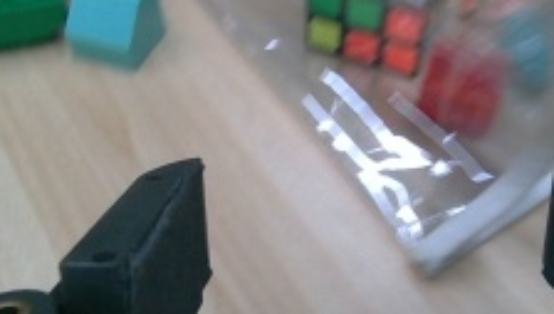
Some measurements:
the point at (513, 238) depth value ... 19.1 cm
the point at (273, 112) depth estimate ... 23.2 cm
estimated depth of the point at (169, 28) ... 26.8 cm
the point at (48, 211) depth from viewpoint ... 20.3 cm
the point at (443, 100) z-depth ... 21.1 cm
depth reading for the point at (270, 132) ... 22.5 cm
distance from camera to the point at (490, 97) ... 20.9 cm
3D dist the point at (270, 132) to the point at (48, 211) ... 8.8 cm
